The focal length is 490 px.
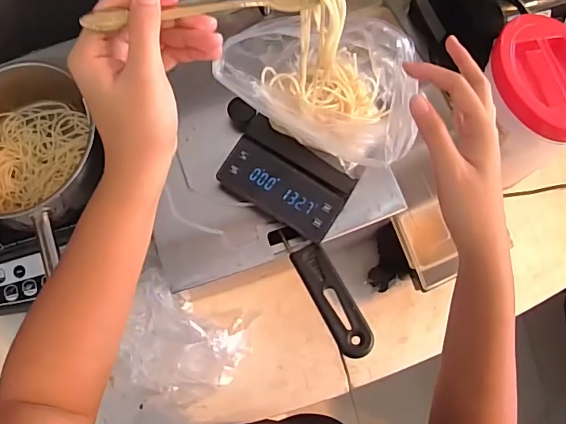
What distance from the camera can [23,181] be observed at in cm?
57.4

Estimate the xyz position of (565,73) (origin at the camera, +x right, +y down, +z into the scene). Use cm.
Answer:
(36.4, -15.5, 51.9)

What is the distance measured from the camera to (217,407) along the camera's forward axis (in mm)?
587

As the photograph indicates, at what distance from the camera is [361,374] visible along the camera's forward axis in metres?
0.61

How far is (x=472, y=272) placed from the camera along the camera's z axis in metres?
0.31

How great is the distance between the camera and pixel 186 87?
54.0 centimetres

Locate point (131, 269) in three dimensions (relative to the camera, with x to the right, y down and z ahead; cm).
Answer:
(-9.6, 3.8, 30.3)

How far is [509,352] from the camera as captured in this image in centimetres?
32.4

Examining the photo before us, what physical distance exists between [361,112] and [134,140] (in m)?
0.30

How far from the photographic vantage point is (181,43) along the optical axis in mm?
273

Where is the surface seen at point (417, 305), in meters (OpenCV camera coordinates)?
(0.189, 0.128, 0.649)

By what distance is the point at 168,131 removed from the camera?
26.8 centimetres

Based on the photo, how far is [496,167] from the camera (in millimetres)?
299

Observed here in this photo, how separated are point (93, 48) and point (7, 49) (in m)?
0.52

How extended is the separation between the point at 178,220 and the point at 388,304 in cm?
31.6

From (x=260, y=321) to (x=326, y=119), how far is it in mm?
288
